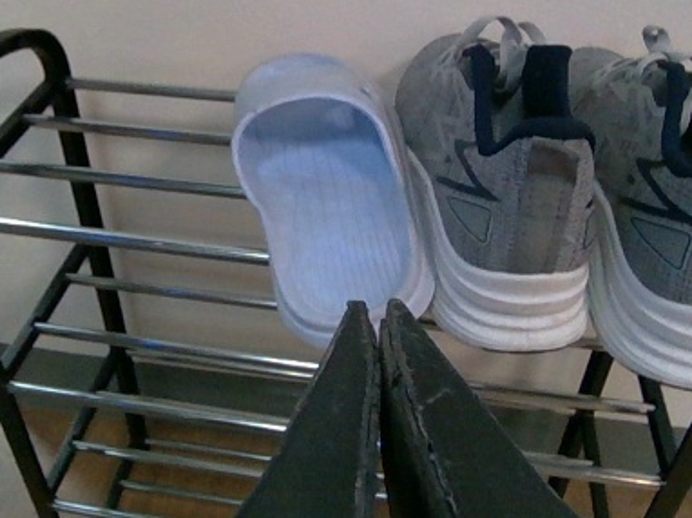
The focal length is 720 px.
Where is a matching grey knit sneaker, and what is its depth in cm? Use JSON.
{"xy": [502, 153], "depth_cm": 31.3}
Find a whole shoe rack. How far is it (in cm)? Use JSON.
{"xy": [124, 515], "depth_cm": 63.9}
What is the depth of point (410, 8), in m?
0.53
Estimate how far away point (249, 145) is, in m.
0.44
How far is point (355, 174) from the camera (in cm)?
43.5
